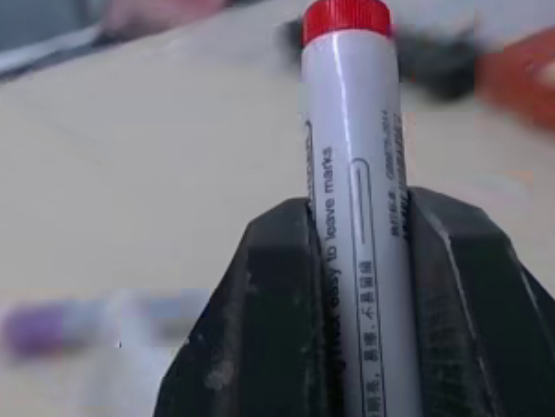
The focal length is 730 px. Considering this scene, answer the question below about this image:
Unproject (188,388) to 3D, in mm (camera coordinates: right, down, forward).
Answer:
(-8, 16, 67)

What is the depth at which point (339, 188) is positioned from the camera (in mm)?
93

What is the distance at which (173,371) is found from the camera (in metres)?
0.070

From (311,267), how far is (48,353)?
36.5cm

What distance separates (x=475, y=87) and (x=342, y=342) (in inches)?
24.47

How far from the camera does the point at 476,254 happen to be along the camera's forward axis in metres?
0.076

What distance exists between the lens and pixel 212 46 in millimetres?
835

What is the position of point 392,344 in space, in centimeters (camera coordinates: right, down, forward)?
(1.3, 1.5, 8.4)

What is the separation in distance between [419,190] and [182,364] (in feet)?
0.136

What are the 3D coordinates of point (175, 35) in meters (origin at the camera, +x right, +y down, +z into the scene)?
(-0.124, -0.211, 0.870)

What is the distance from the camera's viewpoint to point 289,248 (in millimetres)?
78

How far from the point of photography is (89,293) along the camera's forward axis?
17.96 inches

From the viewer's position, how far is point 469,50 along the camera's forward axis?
2.250 feet

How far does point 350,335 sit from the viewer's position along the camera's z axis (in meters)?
0.085

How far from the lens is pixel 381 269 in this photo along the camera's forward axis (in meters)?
0.087
